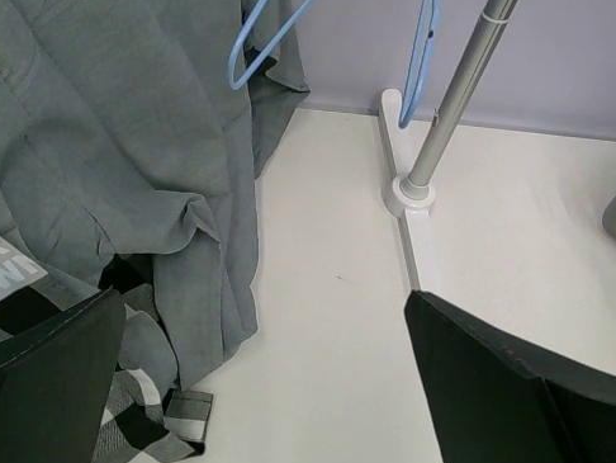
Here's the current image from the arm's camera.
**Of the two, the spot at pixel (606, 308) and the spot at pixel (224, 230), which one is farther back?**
spot at pixel (606, 308)

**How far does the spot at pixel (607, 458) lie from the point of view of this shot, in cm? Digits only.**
6.5

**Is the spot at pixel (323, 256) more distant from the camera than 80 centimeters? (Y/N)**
N

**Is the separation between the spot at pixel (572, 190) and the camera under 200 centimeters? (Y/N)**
Y

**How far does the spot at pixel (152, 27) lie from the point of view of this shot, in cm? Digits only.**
33.4

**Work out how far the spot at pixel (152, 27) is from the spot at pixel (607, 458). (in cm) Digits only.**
34.9

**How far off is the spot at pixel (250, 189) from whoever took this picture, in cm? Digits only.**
52.8

